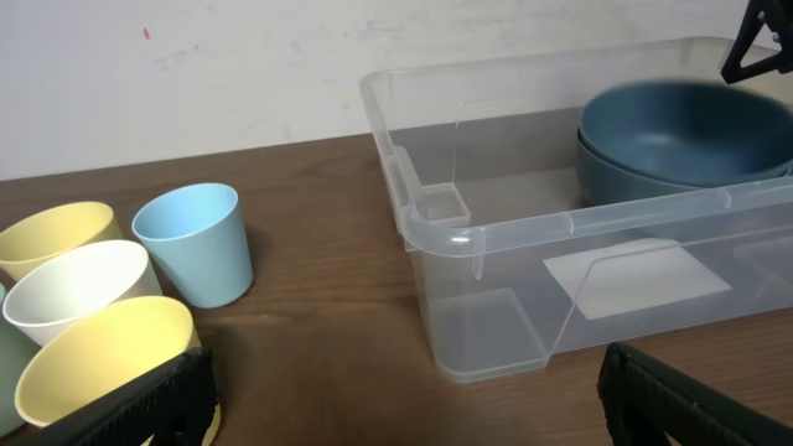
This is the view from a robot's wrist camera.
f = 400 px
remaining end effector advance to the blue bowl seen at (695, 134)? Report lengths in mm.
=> Approximately 330 mm.
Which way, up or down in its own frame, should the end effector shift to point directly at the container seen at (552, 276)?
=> Go down.
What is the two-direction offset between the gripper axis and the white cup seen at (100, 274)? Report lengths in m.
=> You'd move 0.212 m to the left and 0.085 m down.
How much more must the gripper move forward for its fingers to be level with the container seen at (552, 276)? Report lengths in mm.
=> 106 mm.
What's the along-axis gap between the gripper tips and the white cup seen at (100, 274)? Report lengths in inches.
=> It's 6.6 in.
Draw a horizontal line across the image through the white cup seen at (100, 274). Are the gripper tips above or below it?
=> The gripper tips appear below the white cup seen at (100, 274) in the image.
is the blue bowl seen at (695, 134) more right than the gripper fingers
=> yes
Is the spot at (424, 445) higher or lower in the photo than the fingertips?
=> In the photo, the spot at (424, 445) appears lower than the fingertips.
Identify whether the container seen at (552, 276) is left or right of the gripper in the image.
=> That's right.
